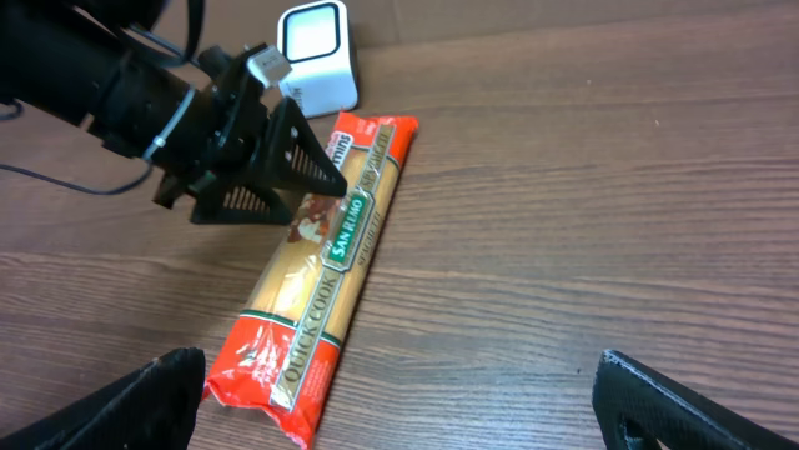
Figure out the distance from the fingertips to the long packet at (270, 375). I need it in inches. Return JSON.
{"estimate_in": 7.8}
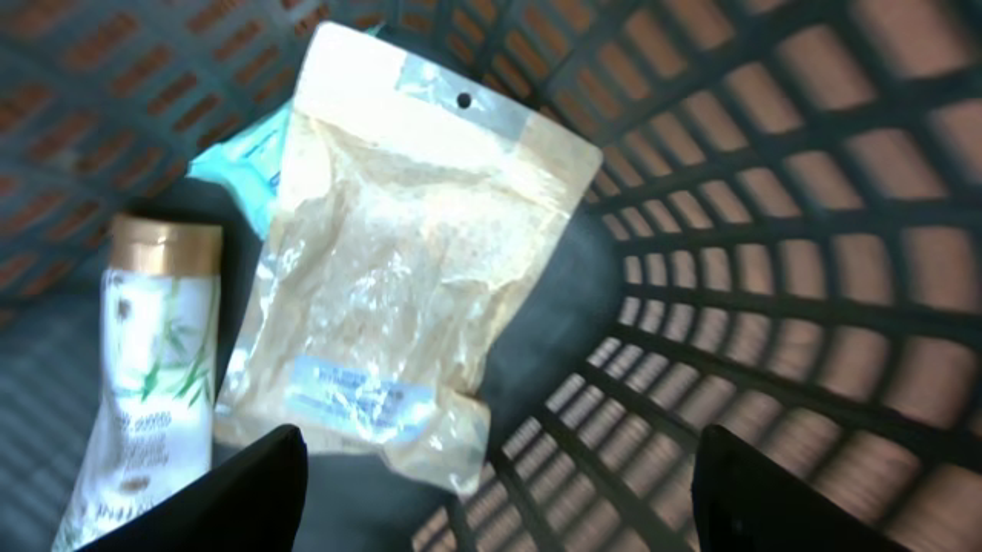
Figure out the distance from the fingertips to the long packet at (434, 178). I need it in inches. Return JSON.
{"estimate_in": 7.6}
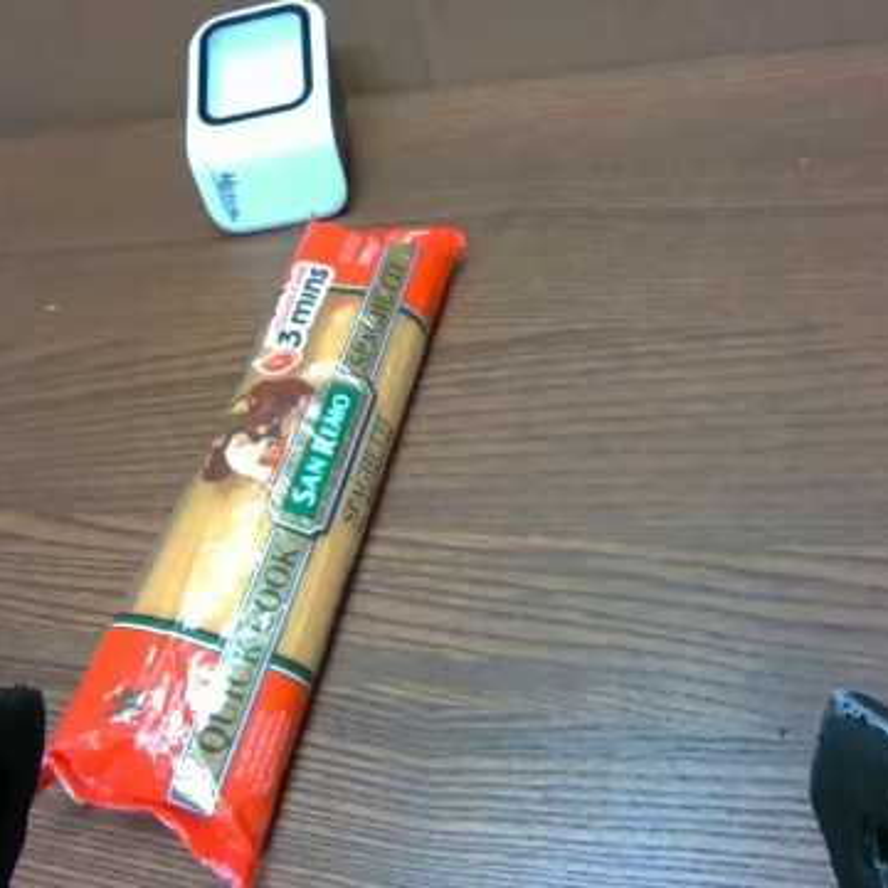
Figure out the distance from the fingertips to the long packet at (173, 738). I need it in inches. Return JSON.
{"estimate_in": 7.8}
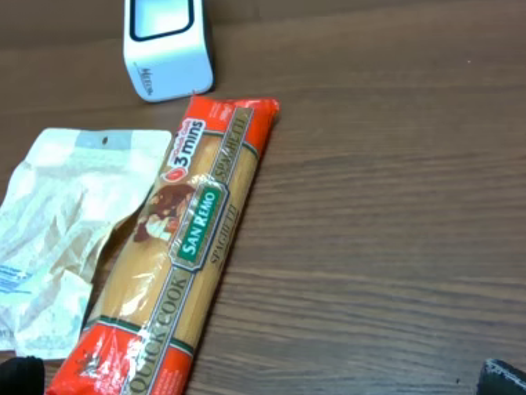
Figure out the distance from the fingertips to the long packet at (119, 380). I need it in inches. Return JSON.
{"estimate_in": 7.8}
